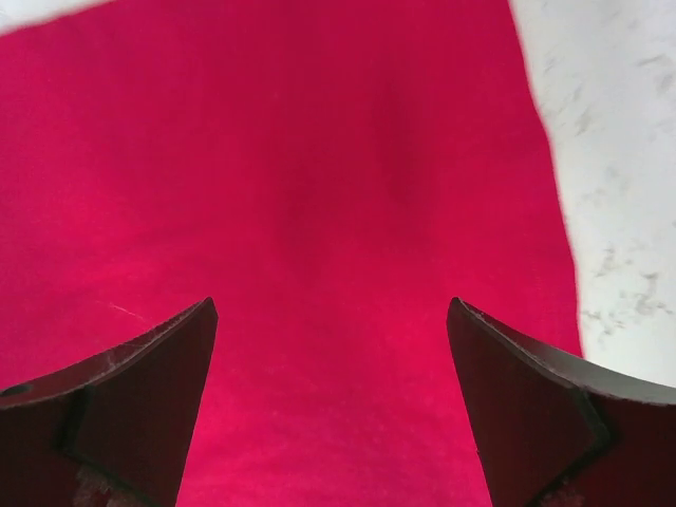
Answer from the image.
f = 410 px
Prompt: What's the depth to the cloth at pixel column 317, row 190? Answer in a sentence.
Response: Its depth is about 21.8 cm.

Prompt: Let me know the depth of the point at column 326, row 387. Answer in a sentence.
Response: It's about 24.7 cm away.

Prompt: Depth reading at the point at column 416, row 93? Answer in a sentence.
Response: It's roughly 20.6 cm from the lens.

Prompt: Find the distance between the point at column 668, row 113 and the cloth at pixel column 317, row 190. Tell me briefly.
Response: roughly 18.4 cm

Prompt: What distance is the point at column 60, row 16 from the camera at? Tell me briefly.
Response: Roughly 19.8 cm.

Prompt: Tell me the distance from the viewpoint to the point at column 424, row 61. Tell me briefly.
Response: 20.2 cm.

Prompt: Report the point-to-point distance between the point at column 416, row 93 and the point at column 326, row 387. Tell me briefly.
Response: Around 17.1 cm.

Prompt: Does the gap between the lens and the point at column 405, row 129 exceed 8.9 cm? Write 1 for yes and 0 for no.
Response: 1

